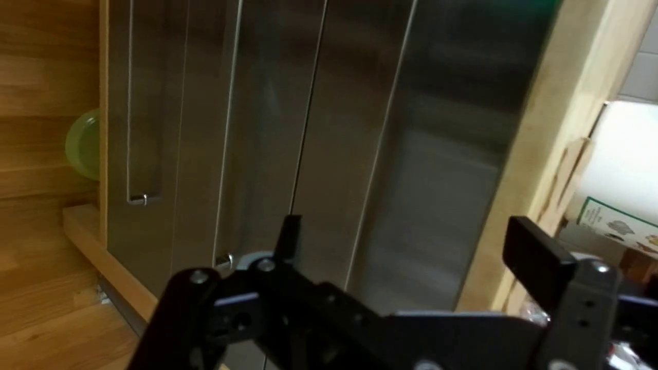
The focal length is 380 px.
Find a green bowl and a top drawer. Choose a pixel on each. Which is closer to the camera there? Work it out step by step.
Green bowl: pixel (85, 144), depth ≈ 84.2 cm
Top drawer: pixel (448, 170), depth ≈ 28.0 cm
Comparison: 28.0 < 84.2
Closer: top drawer
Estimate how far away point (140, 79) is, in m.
0.561
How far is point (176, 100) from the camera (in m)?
0.521
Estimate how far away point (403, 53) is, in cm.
29.1
